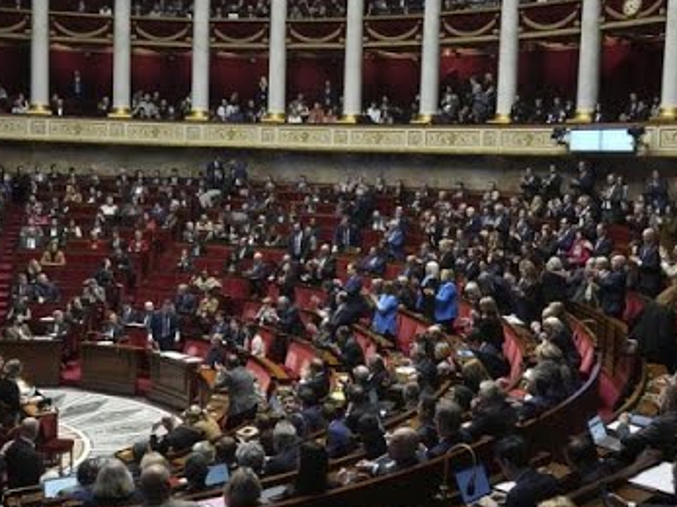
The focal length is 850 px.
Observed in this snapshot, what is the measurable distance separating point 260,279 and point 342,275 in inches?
65.7

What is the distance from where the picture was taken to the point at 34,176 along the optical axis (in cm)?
2428

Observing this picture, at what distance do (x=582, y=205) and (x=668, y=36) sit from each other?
681 centimetres

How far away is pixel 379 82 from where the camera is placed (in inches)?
1170

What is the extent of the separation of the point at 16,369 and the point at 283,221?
10605 mm

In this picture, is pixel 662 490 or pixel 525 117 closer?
pixel 662 490

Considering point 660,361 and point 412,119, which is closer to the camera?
point 660,361

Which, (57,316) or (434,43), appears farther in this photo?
(434,43)

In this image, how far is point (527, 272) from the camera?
11.6m

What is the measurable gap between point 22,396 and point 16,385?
36 centimetres

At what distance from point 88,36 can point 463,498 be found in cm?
2549

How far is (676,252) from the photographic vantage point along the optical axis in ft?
42.1

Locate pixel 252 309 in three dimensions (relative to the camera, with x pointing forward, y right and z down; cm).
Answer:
(1669, -168, 109)

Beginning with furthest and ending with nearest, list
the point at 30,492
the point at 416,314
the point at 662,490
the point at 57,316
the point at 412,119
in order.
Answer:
the point at 412,119, the point at 57,316, the point at 416,314, the point at 30,492, the point at 662,490

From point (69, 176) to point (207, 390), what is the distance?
13854mm

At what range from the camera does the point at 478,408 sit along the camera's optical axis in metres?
6.10

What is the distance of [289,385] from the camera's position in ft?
38.8

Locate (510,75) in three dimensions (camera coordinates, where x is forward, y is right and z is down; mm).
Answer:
(23282, 4733, -4922)

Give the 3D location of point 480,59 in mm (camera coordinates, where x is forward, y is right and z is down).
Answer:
(27651, 4663, -6356)

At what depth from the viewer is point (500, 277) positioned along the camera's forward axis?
476 inches

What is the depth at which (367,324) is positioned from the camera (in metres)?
13.6

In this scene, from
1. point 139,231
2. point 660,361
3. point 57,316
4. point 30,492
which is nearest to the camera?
point 30,492

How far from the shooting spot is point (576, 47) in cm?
2533
